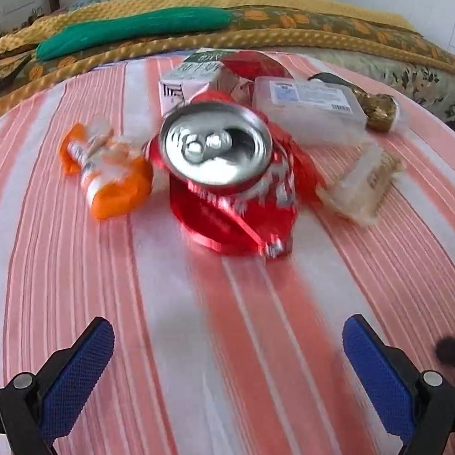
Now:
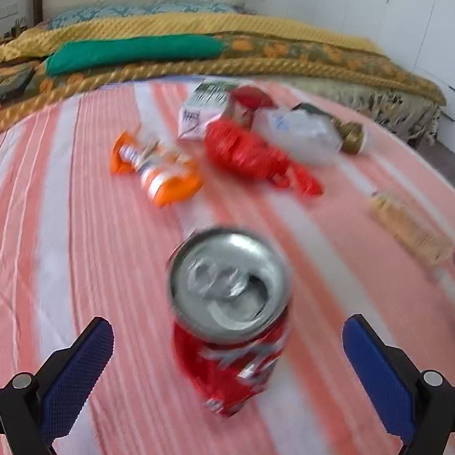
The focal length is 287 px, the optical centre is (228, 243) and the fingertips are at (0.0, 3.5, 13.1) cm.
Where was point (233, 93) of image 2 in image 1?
[227, 61]
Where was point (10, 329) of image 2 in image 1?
out of view
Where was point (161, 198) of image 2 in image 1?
[96, 208]
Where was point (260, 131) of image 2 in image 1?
[260, 105]
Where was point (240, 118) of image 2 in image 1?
[239, 91]
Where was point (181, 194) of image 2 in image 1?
[118, 204]
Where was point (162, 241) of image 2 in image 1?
[95, 257]
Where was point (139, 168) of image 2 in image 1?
[82, 169]
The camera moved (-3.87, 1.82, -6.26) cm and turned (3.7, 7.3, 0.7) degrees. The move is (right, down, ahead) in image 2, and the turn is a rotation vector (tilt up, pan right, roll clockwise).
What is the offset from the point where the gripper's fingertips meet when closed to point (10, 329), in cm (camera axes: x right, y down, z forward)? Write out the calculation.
Same point in image 1: out of view, so can't triangulate
Depth by eye ≈ 13.7 cm
Right of the camera ≈ -13.9 cm
Down from the camera ≈ 5.5 cm
From the fingertips = (right, down, depth) - fingertips = (-13.9, 5.5, 13.7) - (0.0, 3.5, 13.1) = (-13.9, 2.0, 0.6) cm
Between the fingers? no
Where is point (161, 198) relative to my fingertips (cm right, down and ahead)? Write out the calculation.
Same point in image 1: (96, 208)
Lens distortion: noticeable, but triangulation still works here
With the camera's turn undone = (96, 208) rotated by (-3.7, -7.3, -0.7) degrees = (49, 227)
Parallax in x = 49 - 161 = -112 px
Pixels from centre = 49 - 228 = -179 px
Depth = (focal length · move right - pixels from centre · move ahead) / parallax = (287 · (-3.87) - (-179) · (-6.26)) / (-112) = (-1110.69 - 1120.54) / (-112) = -2231.23 / (-112) = 19.9 cm
Right of the camera ≈ -4.8 cm
Down from the camera ≈ -3.2 cm
From the fingertips = (right, down, depth) - fingertips = (-4.8, -3.2, 19.9) - (0.0, 3.5, 13.1) = (-4.8, -6.7, 6.8) cm
Between the fingers? no
